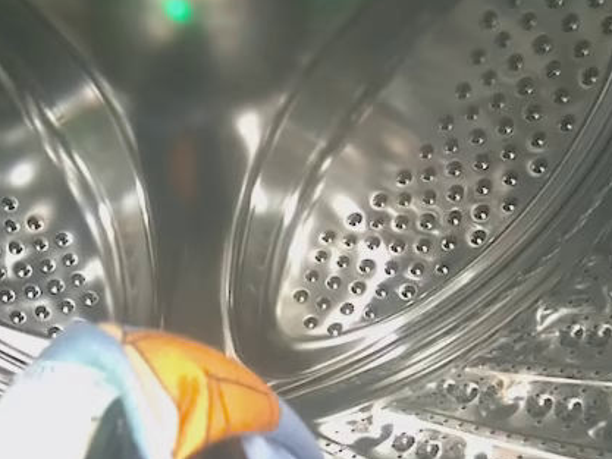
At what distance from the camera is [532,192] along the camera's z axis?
0.411m

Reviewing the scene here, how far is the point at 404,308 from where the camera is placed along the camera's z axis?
0.437m

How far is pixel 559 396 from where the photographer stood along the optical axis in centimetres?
38.2

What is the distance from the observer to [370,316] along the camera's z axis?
0.438 m

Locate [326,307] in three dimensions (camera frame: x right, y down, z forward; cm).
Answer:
(1.1, 4.6, 42.8)

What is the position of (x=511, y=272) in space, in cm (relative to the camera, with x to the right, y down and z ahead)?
(11.3, 2.5, 43.0)

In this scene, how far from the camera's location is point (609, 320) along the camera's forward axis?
382 millimetres

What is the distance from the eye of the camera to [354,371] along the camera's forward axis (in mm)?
445

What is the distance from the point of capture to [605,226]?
1.298ft

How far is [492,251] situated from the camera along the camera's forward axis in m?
0.428

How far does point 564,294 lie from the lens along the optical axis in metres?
0.409
